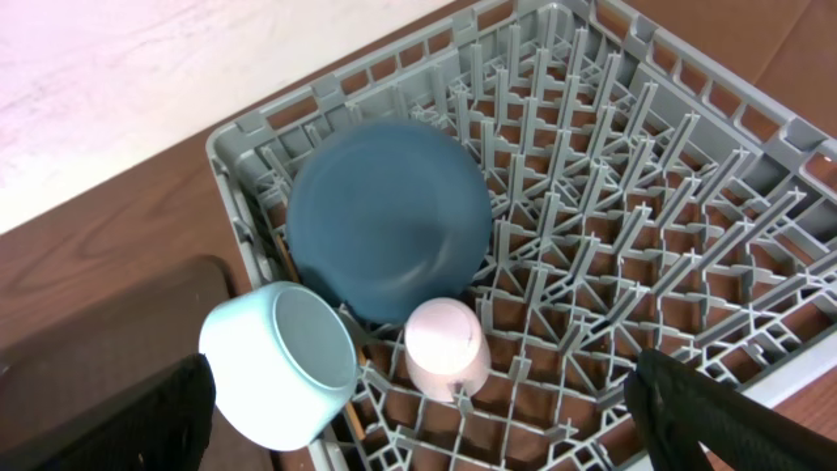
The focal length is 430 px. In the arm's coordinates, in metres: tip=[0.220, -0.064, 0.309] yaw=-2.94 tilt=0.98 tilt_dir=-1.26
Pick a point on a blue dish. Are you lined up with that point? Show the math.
Blue dish: pixel (386, 215)
Going straight down, the gripper lands at: (476, 460)
Offset right in the picture ≈ -0.059 m
Offset up in the picture ≈ 0.180 m
Picture right, in the arm's axes = (cos(yaw), sin(yaw)) = (cos(-2.94), sin(-2.94)) = (-0.980, -0.200)
Picture up, in the arm's axes = (-sin(yaw), cos(yaw)) = (0.200, -0.980)
Move = offset right · picture right + offset up · picture up = -0.059 · (-0.980, -0.200) + 0.180 · (0.200, -0.980) = (0.094, -0.165) m
Target = tip + move = (0.220, -0.064) + (0.094, -0.165) = (0.314, -0.229) m
Distance to move = √(0.094² + (-0.165)²) = 0.190 m
Lined up (within 0.02 m)? 0.190 ≥ 0.02, so no
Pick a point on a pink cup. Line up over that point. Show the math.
Pink cup: pixel (445, 347)
Going straight down, the gripper lands at: (476, 460)
Offset right in the picture ≈ -0.014 m
Offset up in the picture ≈ 0.068 m
Picture right, in the arm's axes = (cos(yaw), sin(yaw)) = (cos(-2.94), sin(-2.94)) = (-0.980, -0.200)
Picture up, in the arm's axes = (-sin(yaw), cos(yaw)) = (0.200, -0.980)
Move = offset right · picture right + offset up · picture up = -0.014 · (-0.980, -0.200) + 0.068 · (0.200, -0.980) = (0.027, -0.064) m
Target = tip + move = (0.220, -0.064) + (0.027, -0.064) = (0.247, -0.128) m
Distance to move = √(0.027² + (-0.064)²) = 0.069 m
Lined up to begin with (within 0.02 m)? 0.069 ≥ 0.02, so no
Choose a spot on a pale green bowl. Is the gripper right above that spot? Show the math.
Pale green bowl: pixel (283, 366)
Going straight down, the gripper lands at: (476, 460)
Offset right in the picture ≈ -0.107 m
Offset up in the picture ≈ 0.043 m
Picture right, in the arm's axes = (cos(yaw), sin(yaw)) = (cos(-2.94), sin(-2.94)) = (-0.980, -0.200)
Picture up, in the arm's axes = (-sin(yaw), cos(yaw)) = (0.200, -0.980)
Move = offset right · picture right + offset up · picture up = -0.107 · (-0.980, -0.200) + 0.043 · (0.200, -0.980) = (0.113, -0.021) m
Target = tip + move = (0.220, -0.064) + (0.113, -0.021) = (0.333, -0.085) m
Distance to move = √(0.113² + (-0.021)²) = 0.115 m
Lined up (within 0.02 m)? 0.115 ≥ 0.02, so no
